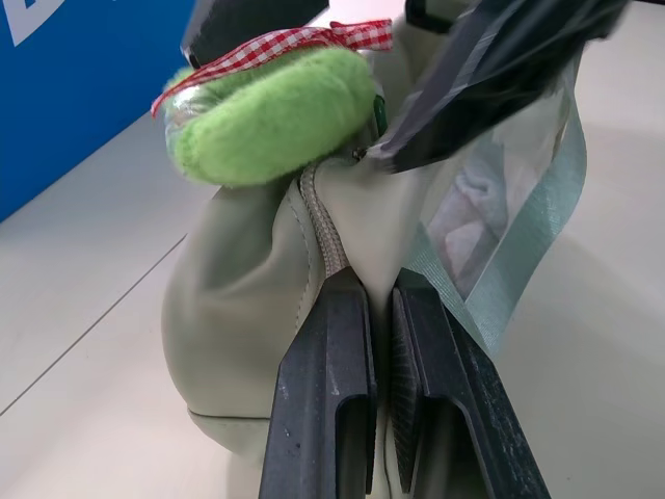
The longest measurement of the green plush keychain at (247, 127) is around five centimetres.
For the green plush keychain at (247, 127), the width is three centimetres.
